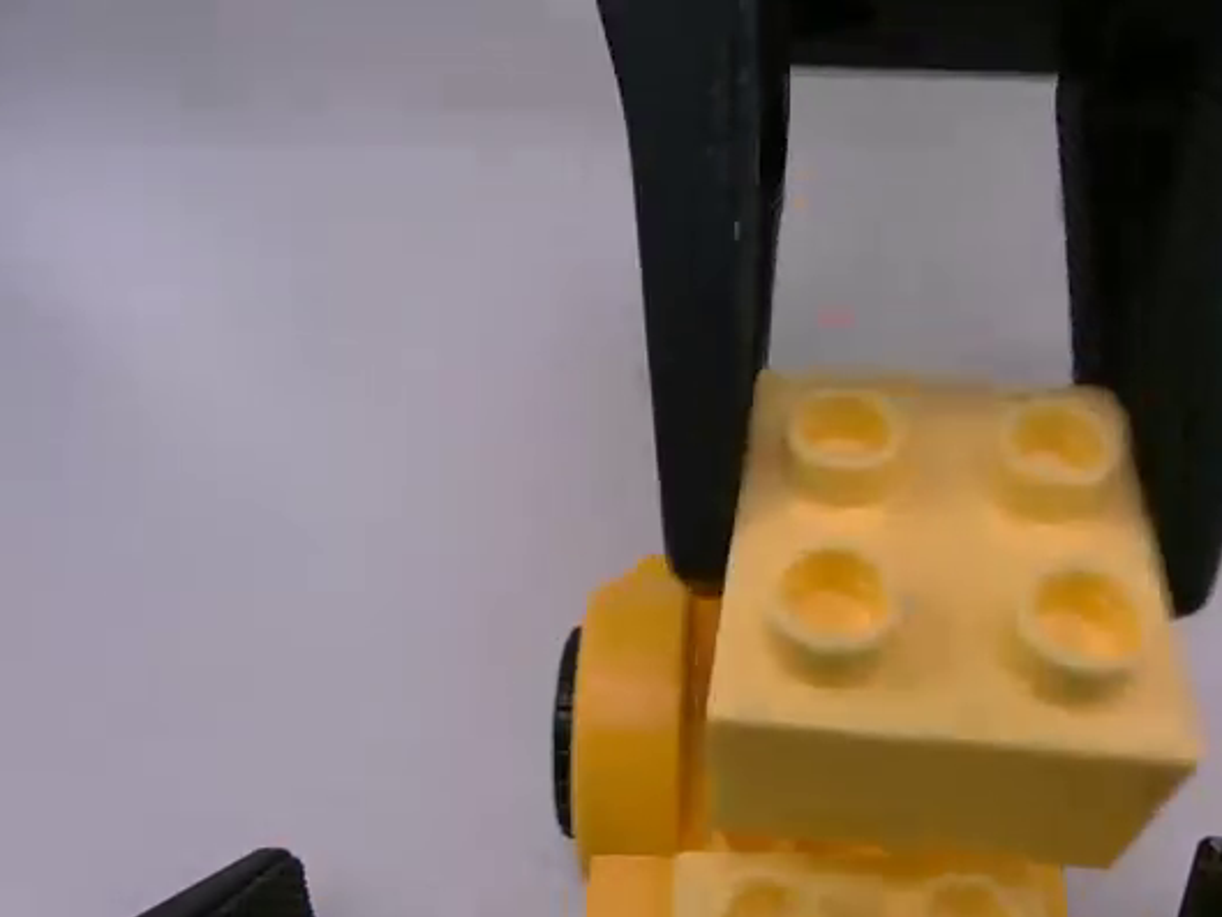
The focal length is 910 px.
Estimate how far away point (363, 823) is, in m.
0.12
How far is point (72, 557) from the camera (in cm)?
14.7
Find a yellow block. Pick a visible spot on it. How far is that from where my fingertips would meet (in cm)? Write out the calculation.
Where the fingertips would meet: pixel (743, 897), depth ≈ 9.5 cm
Yellow block: pixel (948, 668), depth ≈ 6.5 cm
Forward = object depth − fingertip depth = 6.5 − 9.5 = -3.0 cm
Right of the fingertips ≈ 1.5 cm
Down from the fingertips ≈ -2.7 cm
Distance = √(forward² + right² + down²) = √((-3.0)² + 1.5² + (-2.7)²) = 4.3 cm
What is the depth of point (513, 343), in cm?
18.2
